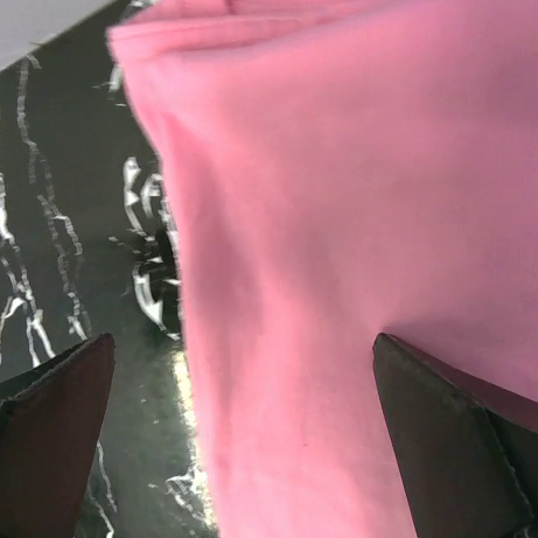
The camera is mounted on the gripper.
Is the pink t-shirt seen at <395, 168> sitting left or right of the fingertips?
Right.
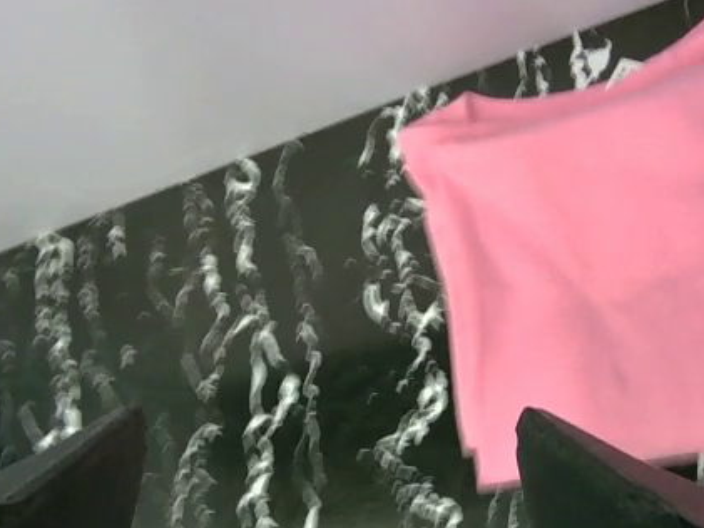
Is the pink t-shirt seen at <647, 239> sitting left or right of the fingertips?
Right.
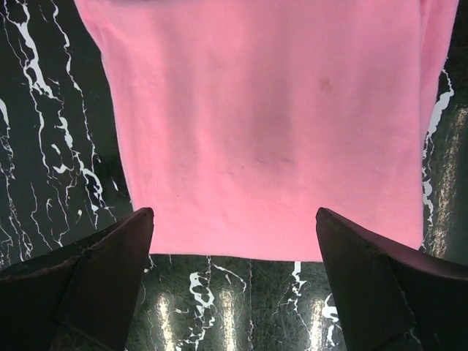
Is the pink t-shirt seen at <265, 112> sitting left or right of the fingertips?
Right.
